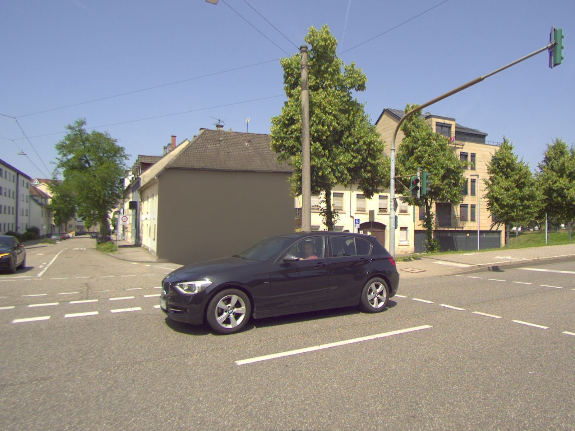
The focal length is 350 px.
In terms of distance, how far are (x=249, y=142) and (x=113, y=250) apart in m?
17.2

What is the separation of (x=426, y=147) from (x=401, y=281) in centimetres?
1727

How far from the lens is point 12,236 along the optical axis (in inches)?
2305

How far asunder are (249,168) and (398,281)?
76.3 ft

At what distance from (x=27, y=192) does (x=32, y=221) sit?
593cm

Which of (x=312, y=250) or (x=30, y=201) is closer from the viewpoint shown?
(x=312, y=250)

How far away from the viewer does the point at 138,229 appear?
44826mm

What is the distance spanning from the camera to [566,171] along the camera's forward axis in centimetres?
2669

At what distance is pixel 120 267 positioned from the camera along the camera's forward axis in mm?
18207

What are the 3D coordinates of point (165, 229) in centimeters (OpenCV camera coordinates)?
(-902, 98, 2644)

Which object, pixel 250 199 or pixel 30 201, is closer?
pixel 250 199

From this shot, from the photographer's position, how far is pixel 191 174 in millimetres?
26991

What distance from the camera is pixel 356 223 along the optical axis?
97.8ft

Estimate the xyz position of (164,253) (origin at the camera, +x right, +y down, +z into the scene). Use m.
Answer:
(-9.03, 2.68, 26.34)

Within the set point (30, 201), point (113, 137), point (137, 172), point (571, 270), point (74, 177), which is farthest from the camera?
point (30, 201)

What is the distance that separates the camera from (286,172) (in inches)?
829

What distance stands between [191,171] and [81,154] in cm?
2128

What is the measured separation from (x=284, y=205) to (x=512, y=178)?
645 inches

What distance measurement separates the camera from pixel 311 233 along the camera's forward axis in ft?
57.8

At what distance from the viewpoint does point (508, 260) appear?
13.1 meters

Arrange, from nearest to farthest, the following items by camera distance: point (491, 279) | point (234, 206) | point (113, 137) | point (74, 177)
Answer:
point (491, 279)
point (234, 206)
point (74, 177)
point (113, 137)

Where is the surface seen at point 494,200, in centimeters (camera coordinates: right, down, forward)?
(1455, -100, 2443)

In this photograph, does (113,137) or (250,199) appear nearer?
(250,199)
